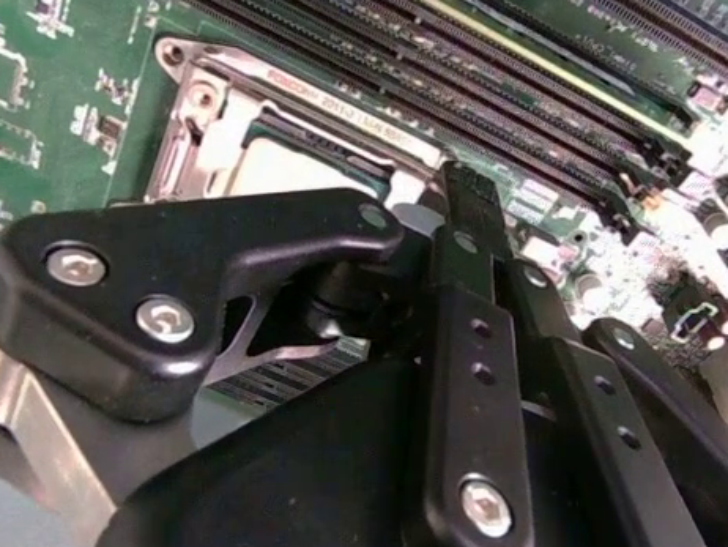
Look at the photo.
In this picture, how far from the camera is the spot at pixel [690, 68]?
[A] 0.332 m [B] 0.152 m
[B]

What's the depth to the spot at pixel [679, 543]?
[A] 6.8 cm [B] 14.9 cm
[A]

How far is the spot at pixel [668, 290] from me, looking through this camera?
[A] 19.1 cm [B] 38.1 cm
[A]

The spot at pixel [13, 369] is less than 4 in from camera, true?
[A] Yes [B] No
[A]

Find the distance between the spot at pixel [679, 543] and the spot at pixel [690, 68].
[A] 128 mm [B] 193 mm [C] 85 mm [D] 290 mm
[A]

